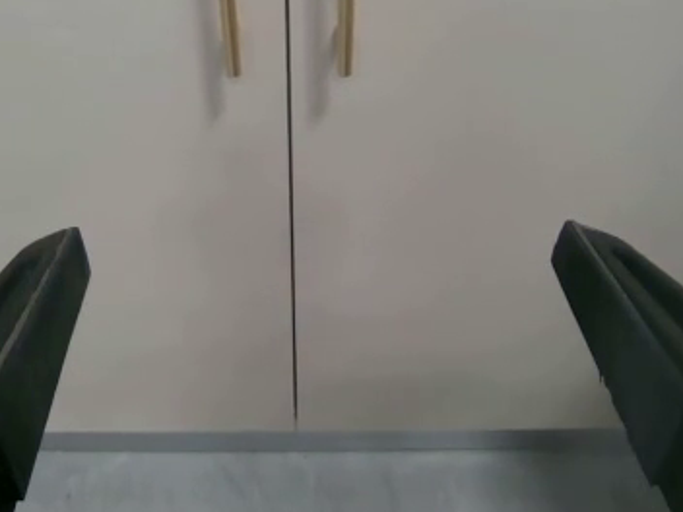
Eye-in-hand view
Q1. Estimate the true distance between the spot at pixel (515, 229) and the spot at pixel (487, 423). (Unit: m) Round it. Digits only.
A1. 0.28

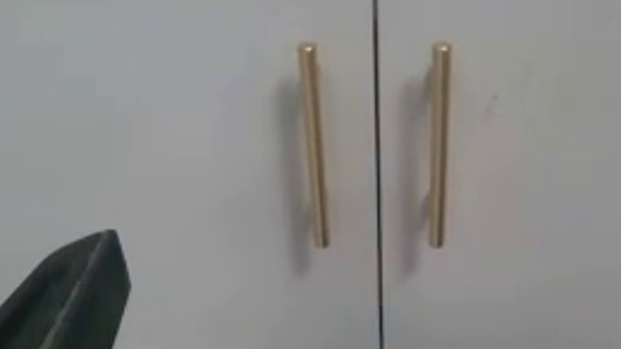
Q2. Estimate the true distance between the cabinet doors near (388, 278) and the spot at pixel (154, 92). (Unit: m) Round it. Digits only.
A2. 0.21

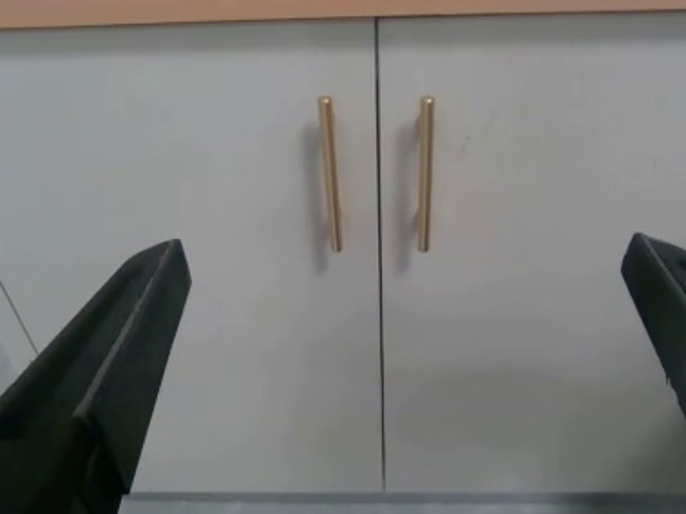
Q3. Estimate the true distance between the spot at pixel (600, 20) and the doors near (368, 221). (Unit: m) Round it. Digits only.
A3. 0.25

